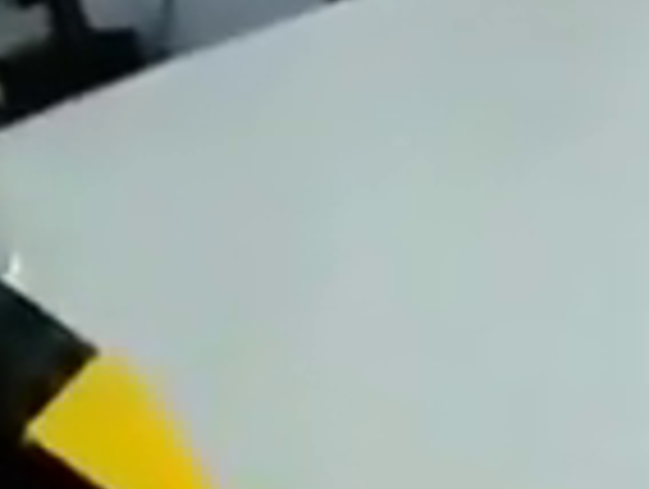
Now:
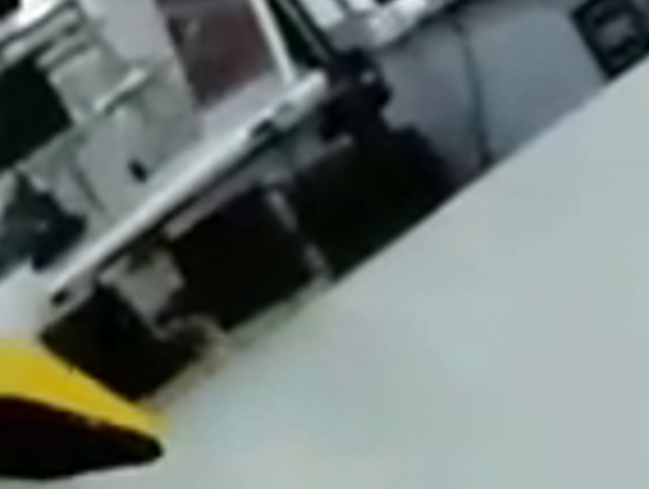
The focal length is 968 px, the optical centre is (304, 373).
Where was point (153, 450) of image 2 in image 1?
moved
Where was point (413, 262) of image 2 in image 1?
[59, 136]
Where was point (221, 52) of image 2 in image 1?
out of view
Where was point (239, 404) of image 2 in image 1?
out of view
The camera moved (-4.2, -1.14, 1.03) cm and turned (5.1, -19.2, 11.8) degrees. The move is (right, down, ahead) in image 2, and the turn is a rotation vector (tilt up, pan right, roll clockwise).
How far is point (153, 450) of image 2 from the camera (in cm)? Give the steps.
Match in image 1: it moved, so can't triangulate
Depth ≈ 20.0 cm
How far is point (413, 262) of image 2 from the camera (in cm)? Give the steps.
Match in image 1: (59, 136)
Lens distortion: too large to triangulate
Depth ≈ 58.7 cm
